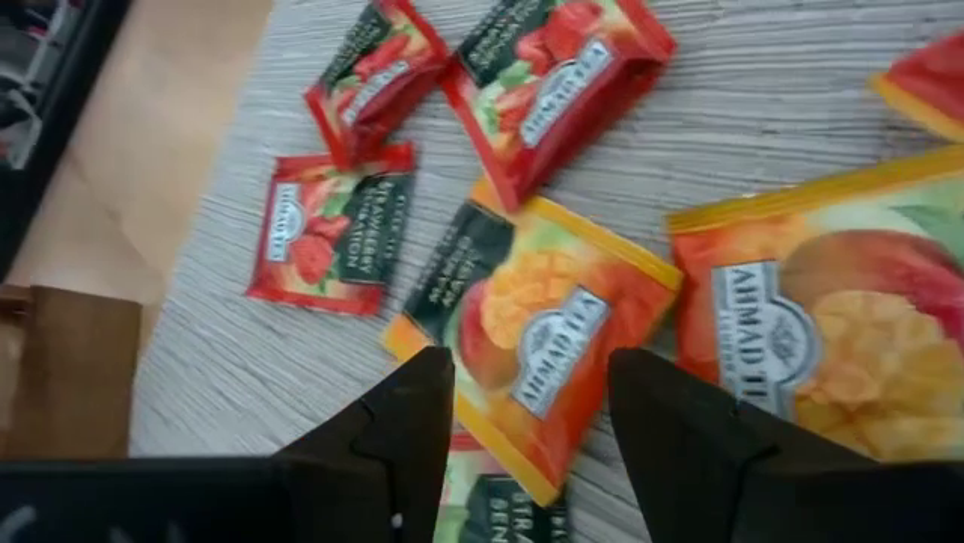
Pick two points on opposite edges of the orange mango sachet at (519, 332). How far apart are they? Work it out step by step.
Physical size ≈ 6.4 cm
Edge pixels: (464, 426), (585, 221)
Size in pixels = sqrt((585 - 464)^2 + (426 - 221)^2) = 238 px
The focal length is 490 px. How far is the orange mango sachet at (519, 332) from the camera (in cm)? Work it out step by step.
Depth = focal length * physical size / size in pixels = 490 * 6.4 / 238 = 13.2 cm
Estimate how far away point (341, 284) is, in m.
0.180
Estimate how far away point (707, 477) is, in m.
0.068
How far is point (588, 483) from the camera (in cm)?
11.4
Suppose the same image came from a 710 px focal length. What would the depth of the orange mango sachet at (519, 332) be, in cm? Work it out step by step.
Depth = focal length * physical size / size in pixels = 710 * 6.4 / 238 = 19.1 cm
